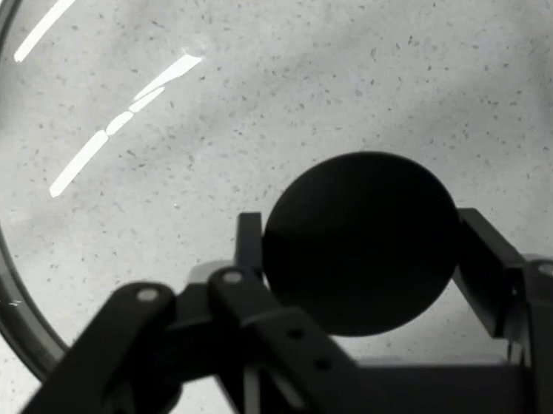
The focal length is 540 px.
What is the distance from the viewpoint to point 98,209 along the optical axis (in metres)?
0.307

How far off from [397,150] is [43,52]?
197 mm

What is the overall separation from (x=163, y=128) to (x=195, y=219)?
58 millimetres

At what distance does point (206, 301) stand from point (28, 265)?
0.235 metres

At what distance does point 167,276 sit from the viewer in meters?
0.331

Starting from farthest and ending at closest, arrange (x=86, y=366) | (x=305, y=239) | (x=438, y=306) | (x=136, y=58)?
1. (x=438, y=306)
2. (x=136, y=58)
3. (x=305, y=239)
4. (x=86, y=366)

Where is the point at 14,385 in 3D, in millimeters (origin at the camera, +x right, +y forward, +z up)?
(-172, 354, -117)

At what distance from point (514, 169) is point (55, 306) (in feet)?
0.943

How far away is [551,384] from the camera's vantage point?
84 mm

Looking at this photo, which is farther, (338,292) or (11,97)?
(11,97)

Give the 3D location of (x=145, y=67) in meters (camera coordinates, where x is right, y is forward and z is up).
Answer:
(-0.068, 0.276, 0.072)

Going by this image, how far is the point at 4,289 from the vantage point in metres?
0.201

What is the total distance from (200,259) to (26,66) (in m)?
0.144

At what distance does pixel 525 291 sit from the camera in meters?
0.119

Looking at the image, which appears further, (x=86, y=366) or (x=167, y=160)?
(x=167, y=160)

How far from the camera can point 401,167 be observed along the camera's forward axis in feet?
0.516

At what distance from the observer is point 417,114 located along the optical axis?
0.994 ft

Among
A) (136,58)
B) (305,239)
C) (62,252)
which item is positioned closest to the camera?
(305,239)

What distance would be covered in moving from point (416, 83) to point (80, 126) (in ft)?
0.599

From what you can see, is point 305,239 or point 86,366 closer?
point 86,366

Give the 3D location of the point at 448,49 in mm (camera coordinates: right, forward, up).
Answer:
(91, 289, 84)

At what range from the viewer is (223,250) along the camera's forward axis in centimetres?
32.7

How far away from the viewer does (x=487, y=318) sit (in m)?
0.144
